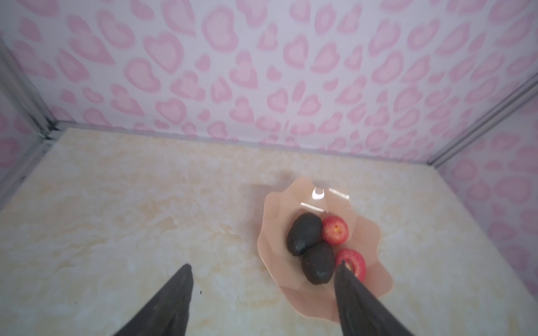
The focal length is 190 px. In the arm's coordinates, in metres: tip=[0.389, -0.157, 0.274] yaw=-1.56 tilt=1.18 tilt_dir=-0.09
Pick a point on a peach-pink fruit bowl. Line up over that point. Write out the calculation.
Peach-pink fruit bowl: pixel (272, 203)
Spot straight below the gripper: (222, 320)
Gap right in the picture ≈ 0.073 m
Gap up in the picture ≈ 0.170 m
Picture right, in the arm's axes = (cos(yaw), sin(yaw)) = (cos(-1.56), sin(-1.56)) = (0.011, -1.000)
Picture up, in the arm's axes = (-sin(yaw), cos(yaw)) = (1.000, 0.011)
Move = gap right * picture right + gap up * picture up = 0.073 * (0.011, -1.000) + 0.170 * (1.000, 0.011) = (0.171, -0.071) m
New position = tip + move = (0.389, -0.157) + (0.171, -0.071) = (0.560, -0.228) m
Distance to move = sqrt(0.171^2 + (-0.071)^2) = 0.185 m
Lined up already (within 0.02 m)? 0.185 >= 0.02, so no
